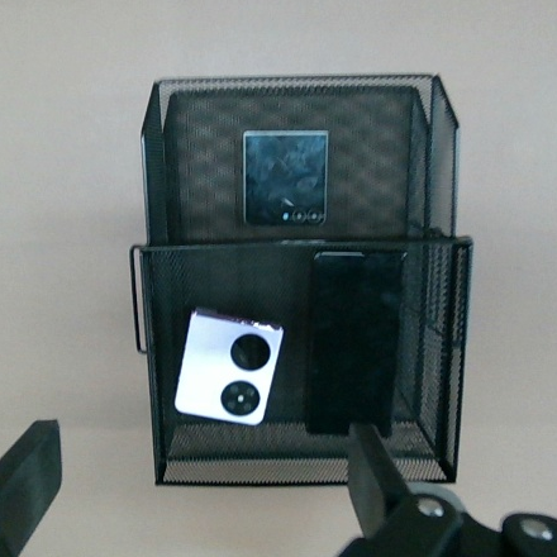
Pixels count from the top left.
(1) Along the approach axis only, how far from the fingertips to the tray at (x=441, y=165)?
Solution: 10.1 in
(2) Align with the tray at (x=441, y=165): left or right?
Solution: right
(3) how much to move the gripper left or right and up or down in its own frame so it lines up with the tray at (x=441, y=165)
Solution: right 7.1 in, then up 4.2 in
